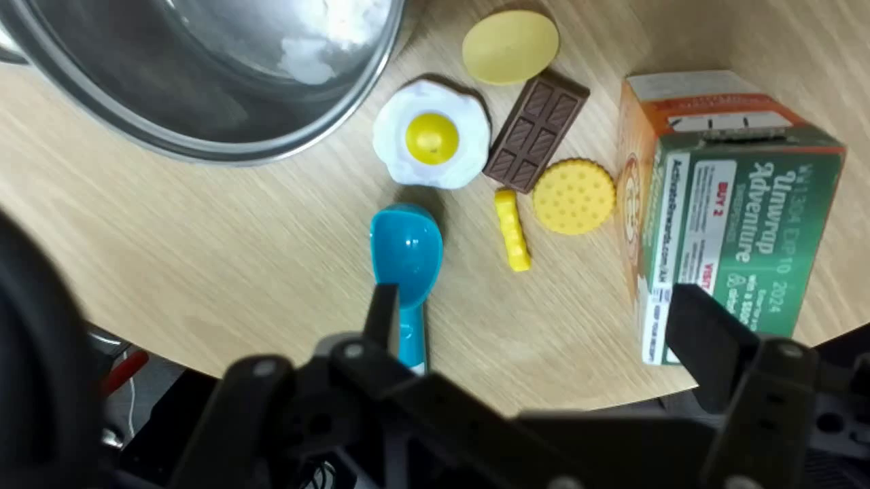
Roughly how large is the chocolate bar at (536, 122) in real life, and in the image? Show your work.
True size: about 6.4 cm
Opposite edges: (501, 182), (563, 79)
Size in the image = sqrt((563 - 501)^2 + (182 - 79)^2) = 120 px
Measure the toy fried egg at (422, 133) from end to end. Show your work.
True size: about 6.7 cm
Opposite edges: (374, 128), (489, 140)
Size in the image = sqrt((489 - 374)^2 + (140 - 128)^2) = 116 px
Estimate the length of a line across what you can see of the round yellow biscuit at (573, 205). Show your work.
True size: about 4.6 cm
Opposite edges: (573, 159), (573, 234)
Size in the image = 234 - 159 = 75 px
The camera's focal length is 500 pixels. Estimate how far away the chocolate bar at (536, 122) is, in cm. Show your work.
Distance = focal length * true size / size in the image = 500 * 6.4 / 120 = 26.7 cm
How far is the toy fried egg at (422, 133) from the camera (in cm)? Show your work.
Distance = focal length * true size / size in the image = 500 * 6.7 / 116 = 28.9 cm
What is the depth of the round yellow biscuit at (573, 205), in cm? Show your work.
Distance = focal length * true size / size in the image = 500 * 4.6 / 75 = 30.7 cm
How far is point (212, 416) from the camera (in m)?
0.093
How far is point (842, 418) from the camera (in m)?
0.112
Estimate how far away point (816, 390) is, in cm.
10.4
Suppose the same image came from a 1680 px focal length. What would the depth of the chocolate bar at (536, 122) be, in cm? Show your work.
Distance = focal length * true size / size in the image = 1680 * 6.4 / 120 = 89.6 cm
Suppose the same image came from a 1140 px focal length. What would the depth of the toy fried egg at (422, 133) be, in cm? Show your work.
Distance = focal length * true size / size in the image = 1140 * 6.7 / 116 = 65.8 cm
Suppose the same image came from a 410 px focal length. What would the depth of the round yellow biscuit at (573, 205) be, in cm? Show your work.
Distance = focal length * true size / size in the image = 410 * 4.6 / 75 = 25.1 cm
